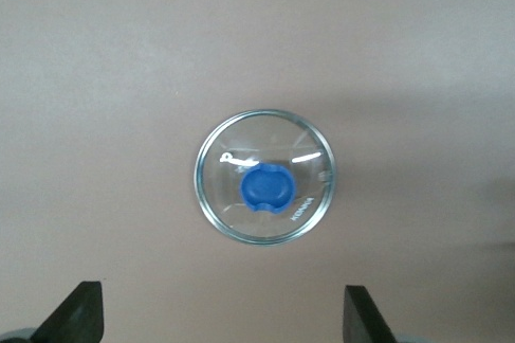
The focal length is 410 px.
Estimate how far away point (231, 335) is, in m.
0.544
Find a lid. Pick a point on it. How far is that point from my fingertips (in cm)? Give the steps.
Where the fingertips would meet: pixel (223, 309), depth ≈ 16.4 cm
Lid: pixel (259, 191), depth ≈ 46.1 cm
Forward = object depth − fingertip depth = 46.1 − 16.4 = 29.7 cm
Right of the fingertips ≈ 2.1 cm
Down from the fingertips ≈ -2.1 cm
Distance = √(forward² + right² + down²) = √(29.7² + 2.1² + (-2.1)²) = 29.8 cm
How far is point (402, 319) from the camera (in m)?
0.543
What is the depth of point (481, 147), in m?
0.509
